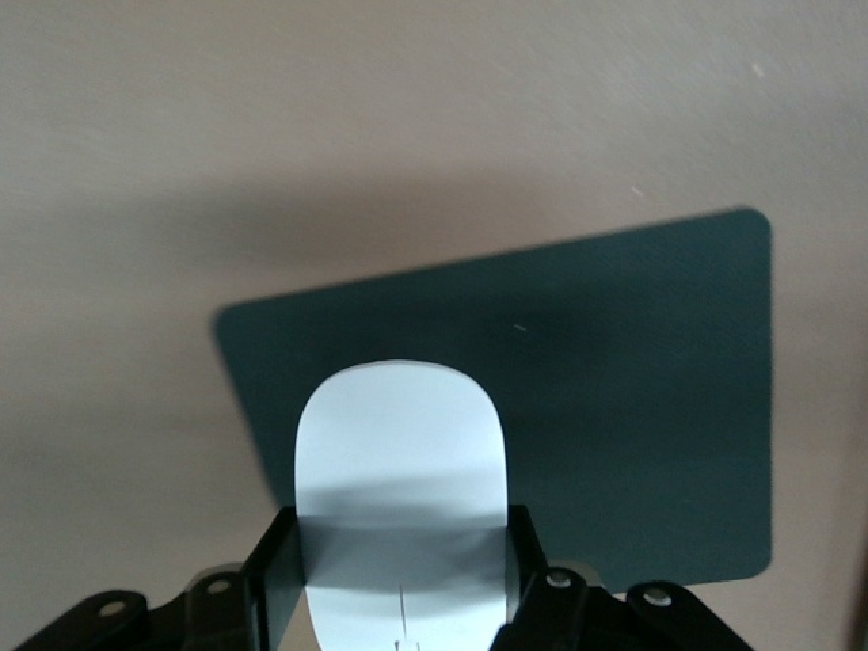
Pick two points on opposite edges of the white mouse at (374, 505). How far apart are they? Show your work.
Real size ≈ 5.8 cm
Edges: (296, 505), (506, 505)
Size in the image = 506 - 296 = 210 px
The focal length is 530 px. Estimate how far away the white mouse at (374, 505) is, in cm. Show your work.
Depth = focal length × real size / size in the image = 530 × 5.8 / 210 = 14.6 cm
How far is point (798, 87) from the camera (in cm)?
16.7
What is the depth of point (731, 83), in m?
0.168
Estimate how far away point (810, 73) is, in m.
0.166
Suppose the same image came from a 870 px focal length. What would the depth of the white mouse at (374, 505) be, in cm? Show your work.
Depth = focal length × real size / size in the image = 870 × 5.8 / 210 = 24.0 cm
